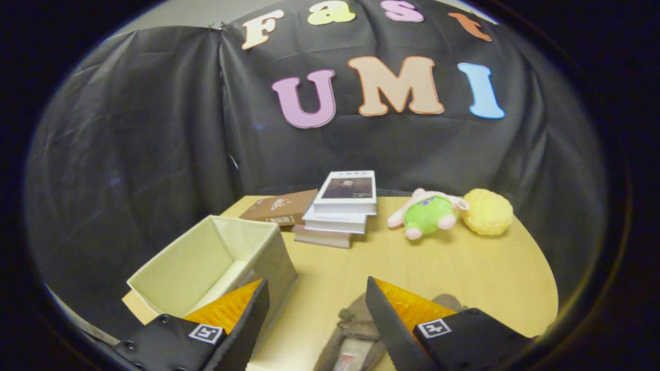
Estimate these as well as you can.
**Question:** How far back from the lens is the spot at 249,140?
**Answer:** 98.7 cm

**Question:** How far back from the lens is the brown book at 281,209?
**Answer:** 61.2 cm

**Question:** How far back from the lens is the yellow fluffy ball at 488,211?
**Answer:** 40.5 cm

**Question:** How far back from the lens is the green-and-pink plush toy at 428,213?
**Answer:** 44.6 cm

